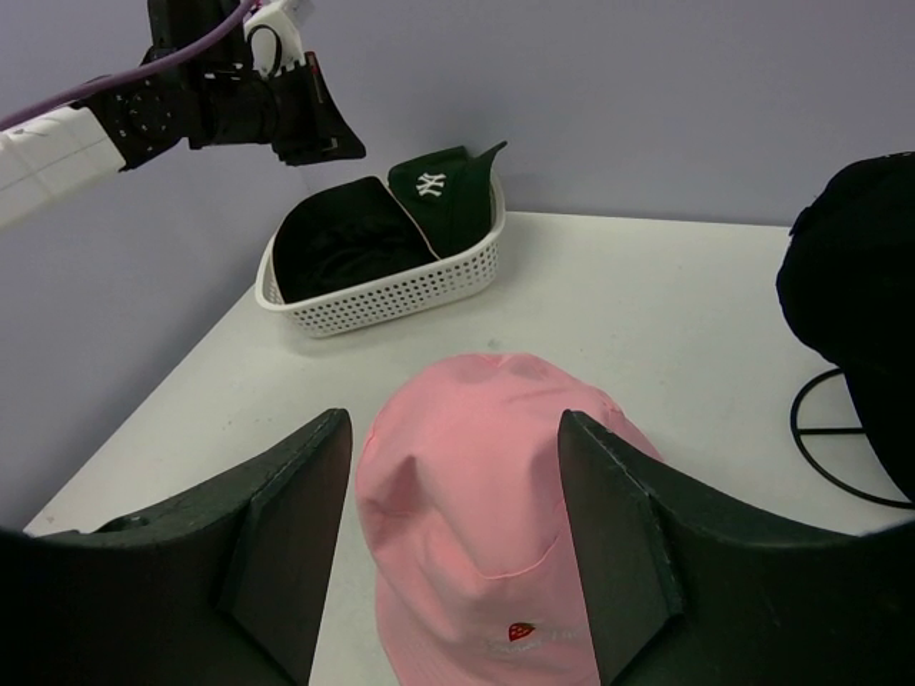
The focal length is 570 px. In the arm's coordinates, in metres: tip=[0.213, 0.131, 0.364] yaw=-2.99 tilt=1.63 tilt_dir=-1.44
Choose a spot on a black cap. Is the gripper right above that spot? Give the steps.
Black cap: pixel (847, 277)
Going straight down, the gripper lands at: (571, 632)
Gap right in the image: about 0.202 m
Gap up in the image: about 0.177 m
Image right, in the arm's axes = (cos(yaw), sin(yaw)) = (cos(-2.99), sin(-2.99)) = (-0.989, -0.151)
Image up, in the arm's axes = (-sin(yaw), cos(yaw)) = (0.151, -0.989)
Move = gap right * image right + gap up * image up = 0.202 * (-0.989, -0.151) + 0.177 * (0.151, -0.989) = (-0.173, -0.206) m
New position = tip + move = (0.213, 0.131) + (-0.173, -0.206) = (0.040, -0.075) m
Length of the move = sqrt((-0.173)^2 + (-0.206)^2) = 0.269 m
Lined up (within 0.02 m)? 0.269 >= 0.02, so no
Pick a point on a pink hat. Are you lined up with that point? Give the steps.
Pink hat: pixel (459, 489)
Going straight down, the gripper lands at: (571, 632)
Gap right in the image: about -0.038 m
Gap up in the image: about 0.053 m
Image right, in the arm's axes = (cos(yaw), sin(yaw)) = (cos(-2.99), sin(-2.99)) = (-0.989, -0.151)
Image up, in the arm's axes = (-sin(yaw), cos(yaw)) = (0.151, -0.989)
Move = gap right * image right + gap up * image up = -0.038 * (-0.989, -0.151) + 0.053 * (0.151, -0.989) = (0.046, -0.047) m
New position = tip + move = (0.213, 0.131) + (0.046, -0.047) = (0.259, 0.084) m
Length of the move = sqrt(0.046^2 + (-0.047)^2) = 0.066 m
Lined up (within 0.02 m)? 0.066 >= 0.02, so no
